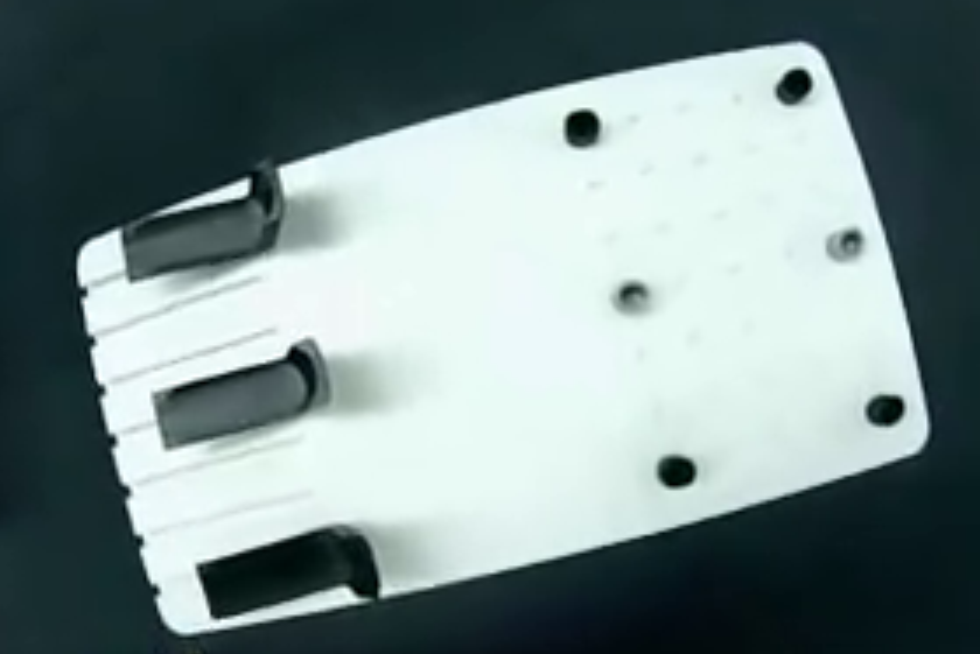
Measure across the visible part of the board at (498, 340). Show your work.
Real size: about 16.1 cm
Edge pixels: (441, 115), (555, 559)
Size in the image = sqrt((555 - 441)^2 + (559 - 115)^2) = 458 px
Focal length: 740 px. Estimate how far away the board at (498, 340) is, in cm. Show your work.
Distance from the camera = focal length * real size / size in the image = 740 * 16.1 / 458 = 26.0 cm
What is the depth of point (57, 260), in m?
0.267
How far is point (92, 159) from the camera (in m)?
0.265
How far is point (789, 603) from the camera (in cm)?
25.5
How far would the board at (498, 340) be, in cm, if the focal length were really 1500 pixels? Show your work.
Distance from the camera = focal length * real size / size in the image = 1500 * 16.1 / 458 = 52.7 cm
